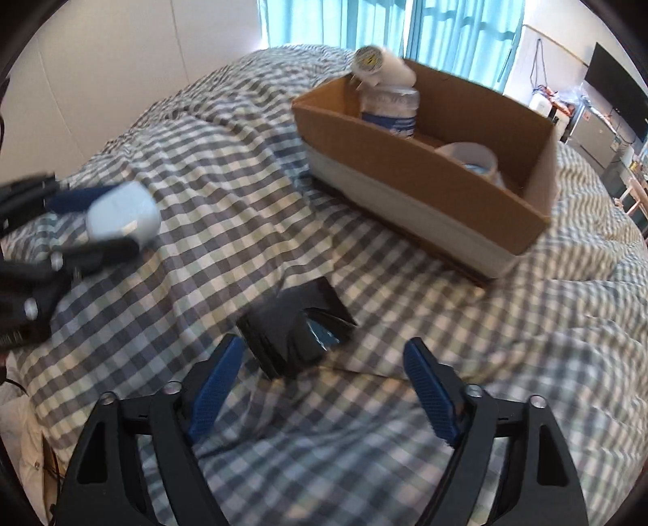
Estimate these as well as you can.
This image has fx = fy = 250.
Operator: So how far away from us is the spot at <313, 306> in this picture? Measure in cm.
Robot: Maybe 15.7cm.
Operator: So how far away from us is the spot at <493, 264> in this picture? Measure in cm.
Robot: Maybe 16.2cm.
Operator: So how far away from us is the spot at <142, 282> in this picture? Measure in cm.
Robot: Maybe 13.7cm.
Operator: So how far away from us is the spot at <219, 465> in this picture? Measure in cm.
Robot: Maybe 11.4cm.
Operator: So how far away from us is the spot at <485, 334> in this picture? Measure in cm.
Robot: Maybe 15.6cm.
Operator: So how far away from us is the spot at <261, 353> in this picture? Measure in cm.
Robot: Maybe 14.0cm.
